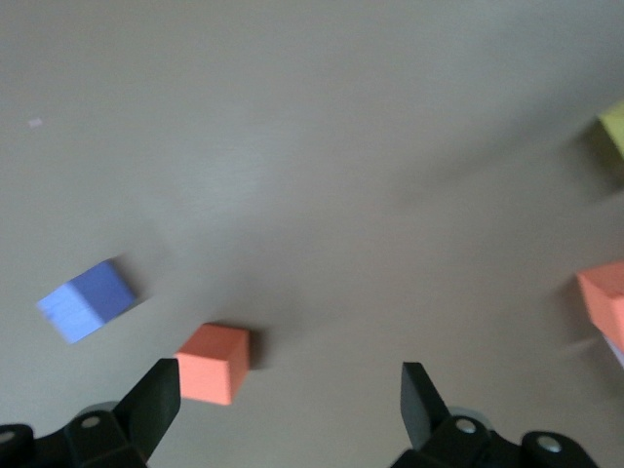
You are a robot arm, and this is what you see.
1. Which side of the orange block seen at (213, 360), left or right from the camera's view, is farther from the blue block seen at (96, 296) for a hand to reach in?
right
2. When the gripper slides sideways to push the blue block seen at (96, 296), which side of the gripper leads, right or left, from the camera's view?
left
3. If air were blown at the orange block seen at (213, 360) from the photo's middle outward, which way would the orange block seen at (213, 360) be pushed, left or right?
left
